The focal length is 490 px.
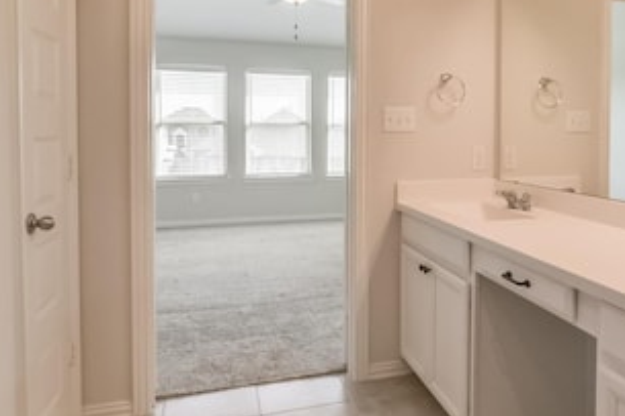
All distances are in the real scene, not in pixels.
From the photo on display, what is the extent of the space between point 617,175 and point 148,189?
190 centimetres

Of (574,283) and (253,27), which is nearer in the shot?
(574,283)

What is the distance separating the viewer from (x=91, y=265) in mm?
2236

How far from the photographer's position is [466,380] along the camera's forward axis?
73.3 inches

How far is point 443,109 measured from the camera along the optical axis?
232cm

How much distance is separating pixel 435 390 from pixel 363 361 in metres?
0.46

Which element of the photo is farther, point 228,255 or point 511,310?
point 228,255

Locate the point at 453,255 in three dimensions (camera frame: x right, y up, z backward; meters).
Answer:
(0.56, -0.17, -1.88)

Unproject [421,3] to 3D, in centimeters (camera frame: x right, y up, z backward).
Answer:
(54, 101, -220)

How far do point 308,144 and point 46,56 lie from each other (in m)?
5.25

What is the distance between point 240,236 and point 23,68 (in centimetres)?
449

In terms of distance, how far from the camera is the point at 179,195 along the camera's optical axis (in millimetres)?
6559

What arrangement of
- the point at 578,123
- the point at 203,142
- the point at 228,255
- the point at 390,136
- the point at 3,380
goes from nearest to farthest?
the point at 3,380, the point at 578,123, the point at 390,136, the point at 228,255, the point at 203,142

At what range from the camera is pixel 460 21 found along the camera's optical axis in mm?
2252

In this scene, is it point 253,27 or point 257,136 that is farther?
point 257,136

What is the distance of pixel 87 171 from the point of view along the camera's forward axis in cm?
215

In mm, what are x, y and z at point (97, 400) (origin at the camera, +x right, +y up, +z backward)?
(-839, -746, -2352)

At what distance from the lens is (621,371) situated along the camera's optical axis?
43.0 inches

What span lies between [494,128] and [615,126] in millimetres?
707

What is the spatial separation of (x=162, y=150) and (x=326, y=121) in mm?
2153

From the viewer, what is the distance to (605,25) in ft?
5.58

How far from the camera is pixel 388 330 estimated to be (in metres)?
2.50

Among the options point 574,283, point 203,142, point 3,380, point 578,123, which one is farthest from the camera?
point 203,142
